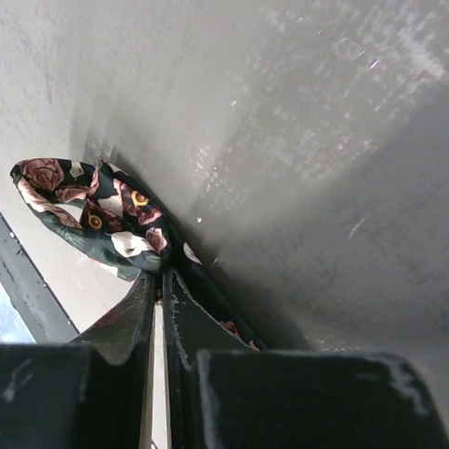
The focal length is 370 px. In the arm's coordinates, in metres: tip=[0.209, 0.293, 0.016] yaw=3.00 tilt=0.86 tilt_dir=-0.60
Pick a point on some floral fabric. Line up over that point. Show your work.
Floral fabric: pixel (123, 229)
Where the gripper would land: (172, 270)
Offset right in the image ≈ -0.018 m
Offset up in the image ≈ 0.017 m
Image right, in the arm's axes = (cos(yaw), sin(yaw)) = (cos(3.00), sin(3.00)) = (-0.990, 0.141)
Image up, in the arm's axes = (-sin(yaw), cos(yaw)) = (-0.141, -0.990)
Move = offset right × image right + offset up × image up = -0.018 × (-0.990, 0.141) + 0.017 × (-0.141, -0.990) = (0.015, -0.019) m
Target = tip + move = (0.209, 0.293) + (0.015, -0.019) = (0.224, 0.274) m
Length of the move = √(0.015² + (-0.019)²) = 0.024 m
Lined up before moving (within 0.02 m)? 0.024 ≥ 0.02, so no
